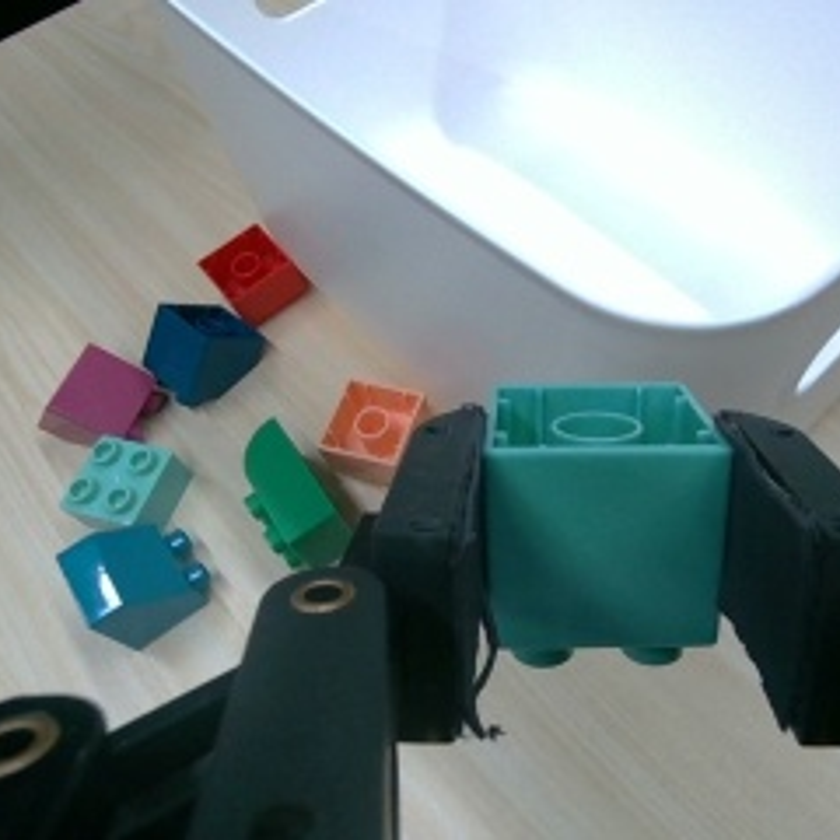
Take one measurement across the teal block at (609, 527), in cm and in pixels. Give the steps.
Physical span ≈ 3.7 cm
Edges: (609, 386), (609, 645)
Apparent span = 645 - 386 = 259 px
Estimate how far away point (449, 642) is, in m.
0.073
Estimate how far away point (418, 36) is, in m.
0.351
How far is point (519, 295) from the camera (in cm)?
16.5
